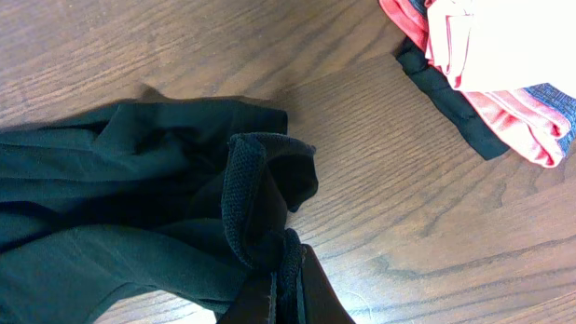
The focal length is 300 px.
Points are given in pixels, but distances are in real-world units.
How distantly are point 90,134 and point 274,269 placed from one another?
0.918 ft

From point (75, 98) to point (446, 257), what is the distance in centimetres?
39.3

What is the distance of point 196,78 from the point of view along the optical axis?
0.961 ft

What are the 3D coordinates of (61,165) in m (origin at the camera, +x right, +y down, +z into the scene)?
(-0.216, 0.003, 0.285)

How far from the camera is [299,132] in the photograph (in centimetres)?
29.1

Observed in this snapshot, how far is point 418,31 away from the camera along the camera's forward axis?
273 mm

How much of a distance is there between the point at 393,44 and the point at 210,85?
182mm

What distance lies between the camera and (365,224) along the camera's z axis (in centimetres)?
28.9

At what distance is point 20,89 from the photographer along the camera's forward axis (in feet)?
0.97

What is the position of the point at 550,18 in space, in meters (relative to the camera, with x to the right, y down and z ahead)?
(0.207, -0.114, 0.236)

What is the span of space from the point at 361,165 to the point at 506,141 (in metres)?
0.13

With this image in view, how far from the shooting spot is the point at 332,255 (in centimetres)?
29.0

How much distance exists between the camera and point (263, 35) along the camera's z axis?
0.959ft

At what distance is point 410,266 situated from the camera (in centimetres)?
28.8

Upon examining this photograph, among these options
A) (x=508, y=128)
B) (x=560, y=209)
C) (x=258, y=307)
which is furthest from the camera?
(x=560, y=209)

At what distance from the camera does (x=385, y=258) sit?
28.9 centimetres

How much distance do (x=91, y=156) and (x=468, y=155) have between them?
359 millimetres

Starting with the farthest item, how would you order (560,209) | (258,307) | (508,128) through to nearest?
1. (560,209)
2. (508,128)
3. (258,307)

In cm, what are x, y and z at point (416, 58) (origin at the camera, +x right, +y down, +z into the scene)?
(11.6, -9.4, 27.1)

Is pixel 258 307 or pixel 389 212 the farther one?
pixel 389 212

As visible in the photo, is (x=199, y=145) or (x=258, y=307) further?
(x=199, y=145)

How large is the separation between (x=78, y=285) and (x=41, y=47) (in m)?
0.23
